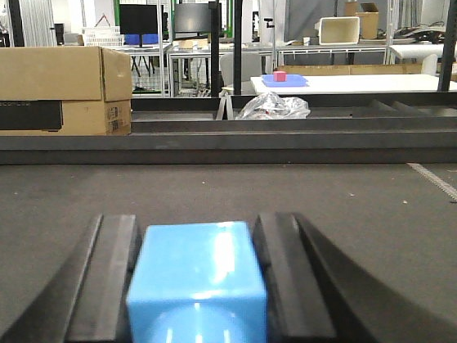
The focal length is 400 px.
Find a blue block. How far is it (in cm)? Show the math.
Pixel: (197, 277)
Edge pixels: (131, 282), (264, 282)
Apparent size = 264 - 131 = 133 px
Actual size ≈ 2.7 cm
Depth = focal length × actual size / apparent size = 400 × 2.7 / 133 = 8.1 cm
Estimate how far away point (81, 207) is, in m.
0.785
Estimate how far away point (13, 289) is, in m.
0.559
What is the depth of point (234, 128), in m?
1.180
